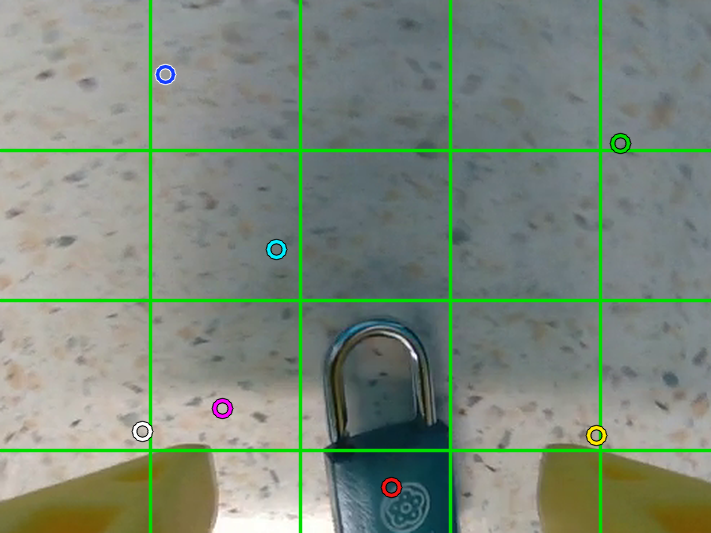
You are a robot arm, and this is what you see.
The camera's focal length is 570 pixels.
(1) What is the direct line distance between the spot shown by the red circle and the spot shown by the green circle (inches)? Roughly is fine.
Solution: approximately 3 inches
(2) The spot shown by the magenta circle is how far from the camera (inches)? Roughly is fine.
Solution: approximately 5 inches
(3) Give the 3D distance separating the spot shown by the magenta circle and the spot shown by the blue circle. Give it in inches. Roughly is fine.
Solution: approximately 3 inches
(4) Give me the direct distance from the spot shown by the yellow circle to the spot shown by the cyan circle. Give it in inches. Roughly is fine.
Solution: approximately 3 inches
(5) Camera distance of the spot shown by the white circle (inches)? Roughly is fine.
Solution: approximately 5 inches
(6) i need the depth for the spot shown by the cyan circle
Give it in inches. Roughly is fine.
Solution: approximately 4 inches
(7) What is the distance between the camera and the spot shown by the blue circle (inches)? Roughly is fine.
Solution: approximately 4 inches
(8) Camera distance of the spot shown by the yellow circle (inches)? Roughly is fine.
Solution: approximately 4 inches
